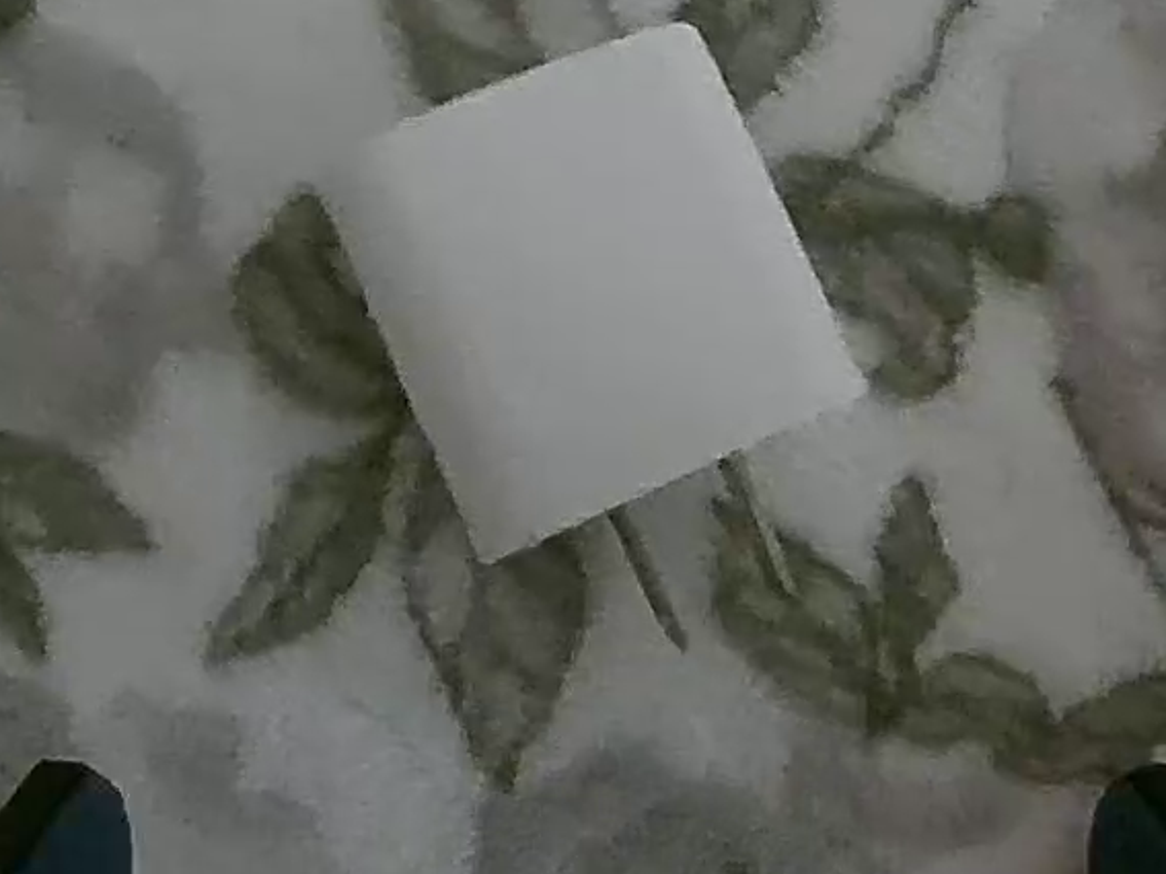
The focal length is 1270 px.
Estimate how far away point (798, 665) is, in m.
0.138
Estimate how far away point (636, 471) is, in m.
0.113
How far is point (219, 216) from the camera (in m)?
0.137
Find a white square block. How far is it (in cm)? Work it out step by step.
Location: (599, 295)
Edge pixels: (499, 83), (676, 482)
Size in pixels = √((676 − 499)² + (482 − 83)²) = 436 px
Physical size ≈ 4.1 cm
Depth = focal length × physical size / size in pixels = 1270 × 4.1 / 436 = 11.9 cm
